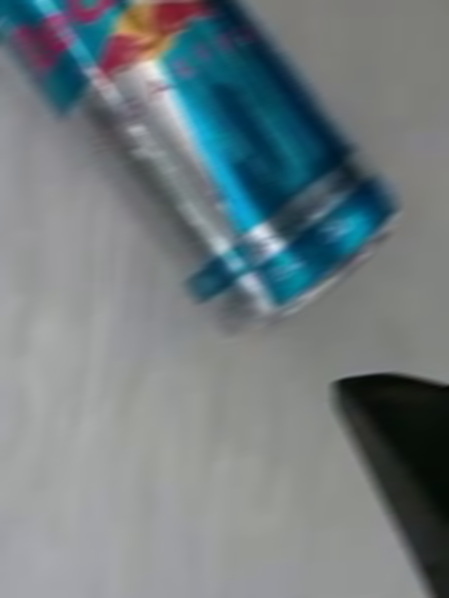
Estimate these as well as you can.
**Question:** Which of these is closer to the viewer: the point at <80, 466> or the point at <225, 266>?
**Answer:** That would be the point at <225, 266>.

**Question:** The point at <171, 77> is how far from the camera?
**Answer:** 13.6 centimeters or so.

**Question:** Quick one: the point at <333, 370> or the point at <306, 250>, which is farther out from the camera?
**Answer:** The more distant is the point at <333, 370>.

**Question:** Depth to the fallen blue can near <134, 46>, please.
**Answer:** Depth: 13.6 centimeters.

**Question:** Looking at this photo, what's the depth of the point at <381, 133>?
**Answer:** The camera is 19.0 centimeters from the point at <381, 133>.

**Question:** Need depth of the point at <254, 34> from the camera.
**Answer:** It's 14.3 centimeters away.

